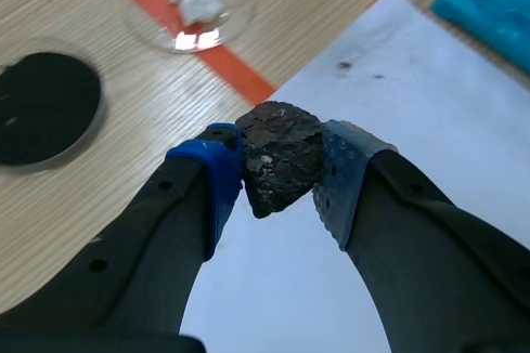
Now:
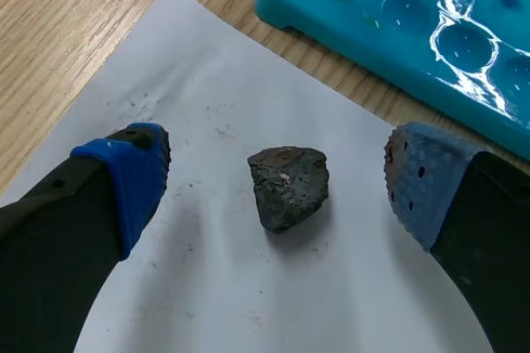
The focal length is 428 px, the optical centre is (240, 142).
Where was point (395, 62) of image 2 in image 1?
[507, 41]
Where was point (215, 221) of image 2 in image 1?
[405, 97]
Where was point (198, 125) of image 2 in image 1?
[399, 55]
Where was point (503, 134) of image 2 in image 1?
out of view
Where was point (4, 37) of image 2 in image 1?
out of view
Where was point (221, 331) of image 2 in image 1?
[405, 143]
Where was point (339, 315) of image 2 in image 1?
[463, 149]
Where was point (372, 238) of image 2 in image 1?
[483, 121]
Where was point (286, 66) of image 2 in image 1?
[446, 37]
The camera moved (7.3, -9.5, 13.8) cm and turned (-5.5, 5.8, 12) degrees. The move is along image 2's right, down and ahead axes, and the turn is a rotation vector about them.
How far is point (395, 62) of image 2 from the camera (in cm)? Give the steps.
Match in image 1: (507, 41)
Lens distortion: small
Corrected for the turn = (507, 41) rotated by (5.5, -5.8, -12) degrees = (428, -45)
Parallax in y = -45 - 62 = -107 px
Pixels from centre = -45 - 142 = -187 px
Depth = (focal length * move down - pixels from centre * move ahead) / parallax = (428 * (-9.5) - (-187) * 13.8) / (-107) = (-4066 - (-2580.6)) / (-107) = -1485.4 / (-107) = 13.9 cm
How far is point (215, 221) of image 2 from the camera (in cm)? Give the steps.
Match in image 1: (405, 97)
Lens distortion: small
Corrected for the turn = (405, 97) rotated by (5.5, -5.8, -12) degrees = (343, 29)
Parallax in y = 29 - 221 = -192 px
Pixels from centre = 29 - 142 = -113 px
Depth = (focal length * move down - pixels from centre * move ahead) / parallax = (428 * (-9.5) - (-113) * 13.8) / (-192) = (-4066 - (-1559.4)) / (-192) = -2506.6 / (-192) = 13.1 cm
